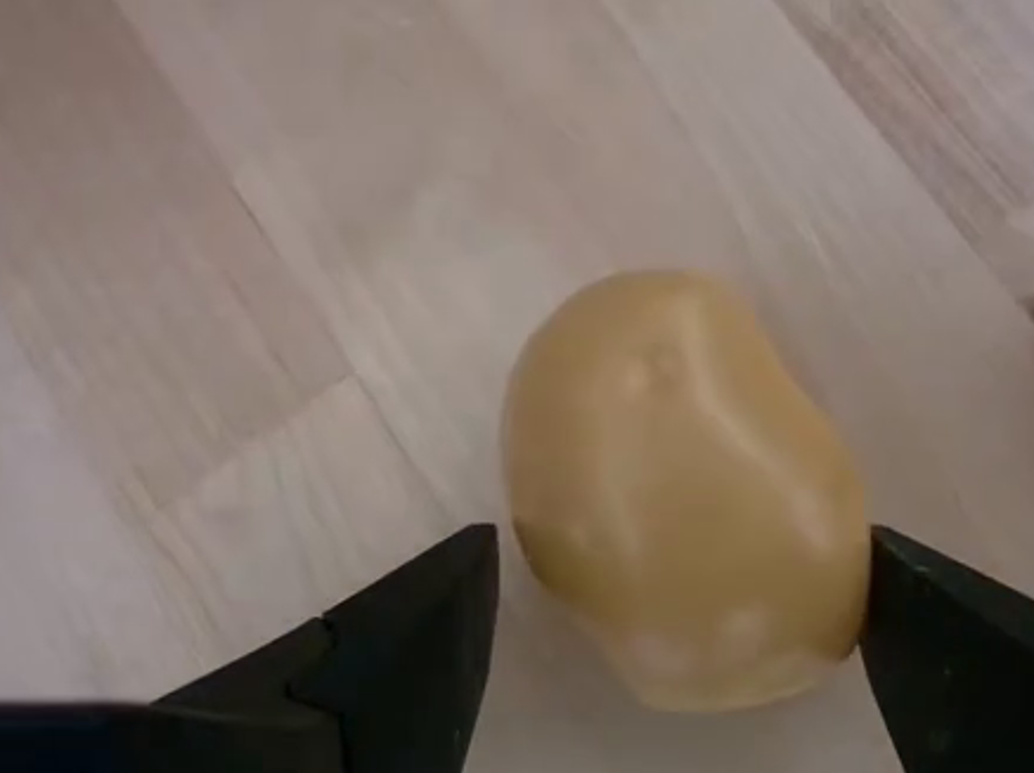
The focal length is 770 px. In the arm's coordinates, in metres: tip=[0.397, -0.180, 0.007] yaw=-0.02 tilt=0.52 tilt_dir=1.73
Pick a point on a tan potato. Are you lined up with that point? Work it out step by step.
Tan potato: pixel (684, 485)
Where the gripper would land: (681, 559)
Gap right in the image ≈ 0.001 m
Gap up in the image ≈ 0.009 m
Image right, in the arm's axes = (cos(yaw), sin(yaw)) = (cos(-0.02), sin(-0.02)) = (1.000, -0.020)
Image up, in the arm's axes = (-sin(yaw), cos(yaw)) = (0.020, 1.000)
Move = gap right × image right + gap up × image up = 0.001 × (1.000, -0.020) + 0.009 × (0.020, 1.000) = (0.001, 0.009) m
Target = tip + move = (0.397, -0.180) + (0.001, 0.009) = (0.398, -0.171) m
Distance to move = √(0.001² + 0.009²) = 0.009 m
Lined up (within 0.02 m)? 0.009 < 0.02, so yes
